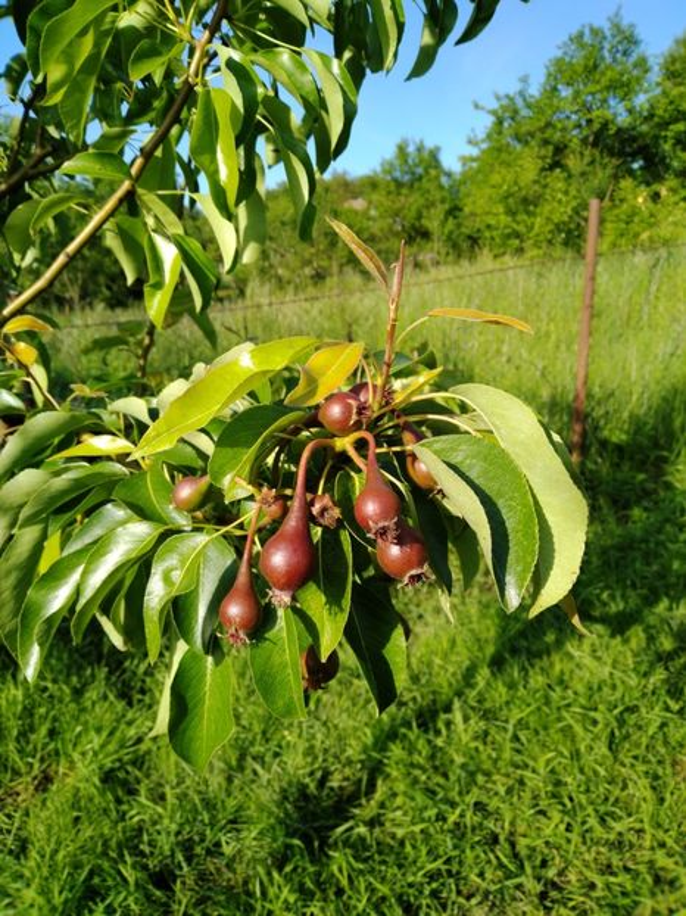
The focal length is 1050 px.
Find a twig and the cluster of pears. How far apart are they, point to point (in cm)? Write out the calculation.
Twig: at (390, 327), depth: about 49.7 cm
Cluster of pears: at (320, 510), depth: about 49.4 cm
Gap across the image: about 9.3 cm
Depth gap = 49.7 - 49.4 = 0.3 cm
Distance = sqrt(gap across the image^2 + depth gap^2) = sqrt(9.3^2 + 0.3^2) = 9.3 cm
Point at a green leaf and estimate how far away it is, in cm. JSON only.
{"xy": [543, 485], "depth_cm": 49.5}
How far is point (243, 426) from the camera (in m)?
0.478
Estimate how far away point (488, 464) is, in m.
0.488
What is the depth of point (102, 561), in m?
0.538
